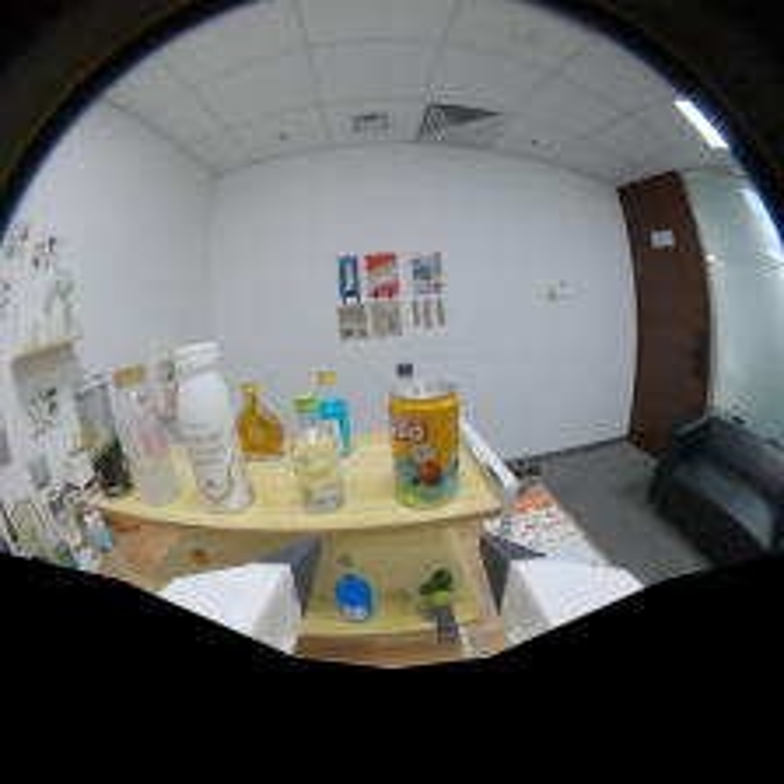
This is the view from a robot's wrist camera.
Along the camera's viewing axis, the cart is 22.8 centimetres out.
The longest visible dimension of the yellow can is 9.9 centimetres.
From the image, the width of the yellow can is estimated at 4.7 centimetres.
